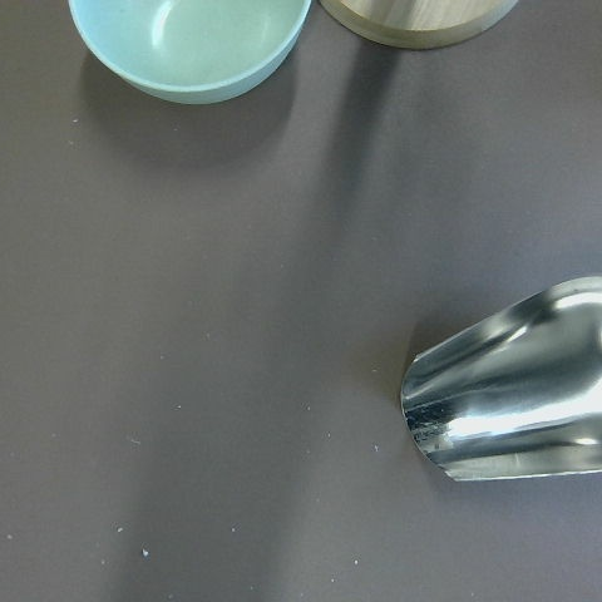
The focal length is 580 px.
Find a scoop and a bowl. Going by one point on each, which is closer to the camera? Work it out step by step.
Scoop: at (543, 383), depth ≈ 30.6 cm
Bowl: at (187, 39), depth ≈ 35.9 cm
Compare the depths: 30.6 < 35.9
Closer to the camera: scoop
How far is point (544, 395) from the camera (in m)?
0.306
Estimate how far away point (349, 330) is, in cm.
33.7
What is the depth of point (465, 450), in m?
0.313
